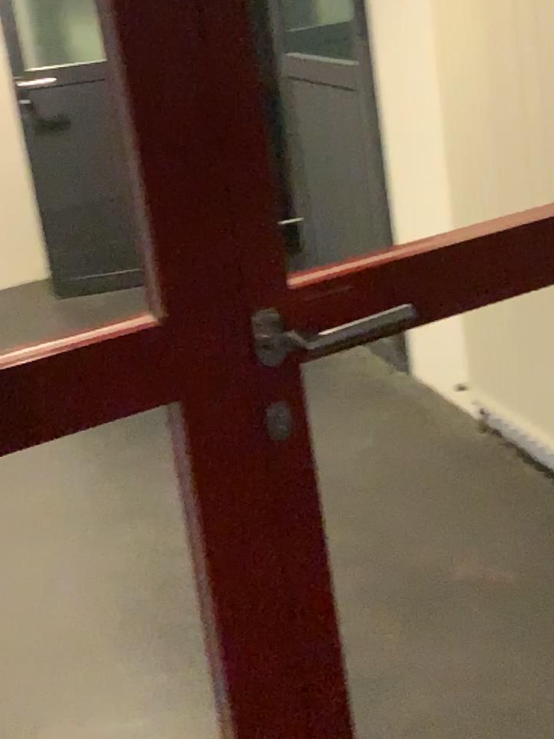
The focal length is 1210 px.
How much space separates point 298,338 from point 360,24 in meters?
2.46

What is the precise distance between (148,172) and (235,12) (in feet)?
0.63

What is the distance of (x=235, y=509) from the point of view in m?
1.41

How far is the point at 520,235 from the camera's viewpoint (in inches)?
58.7

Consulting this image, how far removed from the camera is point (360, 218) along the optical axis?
13.6 ft

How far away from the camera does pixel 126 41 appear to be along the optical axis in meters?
1.21

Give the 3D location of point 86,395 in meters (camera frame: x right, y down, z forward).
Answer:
(-0.20, 0.03, 1.28)

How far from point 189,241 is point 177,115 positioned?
138 millimetres

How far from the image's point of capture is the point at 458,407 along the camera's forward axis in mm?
3673

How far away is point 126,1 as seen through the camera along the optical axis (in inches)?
46.8

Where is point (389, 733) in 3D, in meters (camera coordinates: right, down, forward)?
(0.22, 0.68, 2.39)

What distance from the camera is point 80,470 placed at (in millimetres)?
3817

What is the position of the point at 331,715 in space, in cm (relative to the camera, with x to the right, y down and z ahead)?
(7, 41, 152)

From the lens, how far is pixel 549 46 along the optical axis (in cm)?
256

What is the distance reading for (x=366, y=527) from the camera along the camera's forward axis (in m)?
3.15
